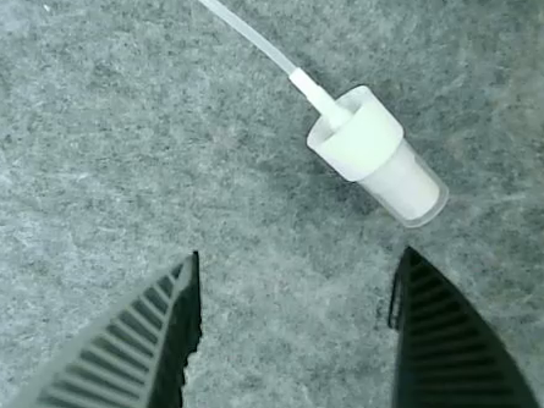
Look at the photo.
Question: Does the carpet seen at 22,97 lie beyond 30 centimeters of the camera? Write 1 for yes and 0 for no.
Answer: 0

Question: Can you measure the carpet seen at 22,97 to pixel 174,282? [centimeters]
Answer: 7.7 centimeters

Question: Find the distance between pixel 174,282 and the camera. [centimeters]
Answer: 11.9 centimeters

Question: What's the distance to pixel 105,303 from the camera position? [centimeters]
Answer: 17.8 centimeters

